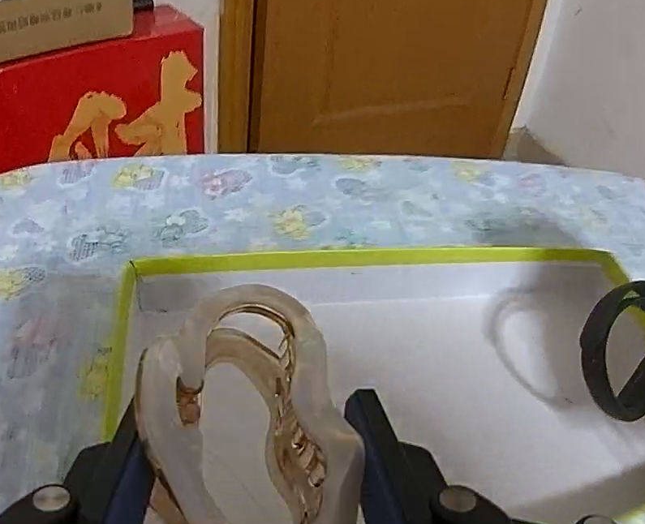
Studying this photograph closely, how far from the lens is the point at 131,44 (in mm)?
594

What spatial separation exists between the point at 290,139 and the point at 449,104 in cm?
46.8

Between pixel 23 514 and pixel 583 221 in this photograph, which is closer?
pixel 23 514

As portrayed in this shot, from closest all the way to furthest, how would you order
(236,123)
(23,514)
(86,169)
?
1. (23,514)
2. (86,169)
3. (236,123)

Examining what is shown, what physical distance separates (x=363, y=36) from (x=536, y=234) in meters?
0.749

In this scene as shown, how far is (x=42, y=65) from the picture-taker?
53.4 cm

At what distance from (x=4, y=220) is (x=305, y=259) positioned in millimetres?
196

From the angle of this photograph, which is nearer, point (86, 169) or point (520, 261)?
point (520, 261)

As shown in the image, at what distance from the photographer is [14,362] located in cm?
19.9

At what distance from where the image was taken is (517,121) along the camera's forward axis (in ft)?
4.720

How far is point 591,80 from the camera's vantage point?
119.6 cm

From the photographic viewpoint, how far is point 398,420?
211mm

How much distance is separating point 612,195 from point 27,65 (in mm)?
677

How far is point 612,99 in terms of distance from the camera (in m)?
1.154

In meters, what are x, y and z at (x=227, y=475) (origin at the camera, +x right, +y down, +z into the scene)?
(-0.035, 0.083, 0.179)

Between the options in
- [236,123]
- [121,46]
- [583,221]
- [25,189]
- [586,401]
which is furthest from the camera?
[236,123]

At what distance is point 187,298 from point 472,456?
0.152 m

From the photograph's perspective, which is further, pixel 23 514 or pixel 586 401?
pixel 586 401

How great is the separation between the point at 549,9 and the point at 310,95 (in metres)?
0.798

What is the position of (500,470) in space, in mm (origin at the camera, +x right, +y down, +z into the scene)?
(82, 91, 198)

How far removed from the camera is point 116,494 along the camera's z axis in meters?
0.072

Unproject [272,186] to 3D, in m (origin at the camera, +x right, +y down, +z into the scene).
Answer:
(-0.033, -0.049, 0.325)

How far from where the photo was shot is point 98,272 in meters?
0.249
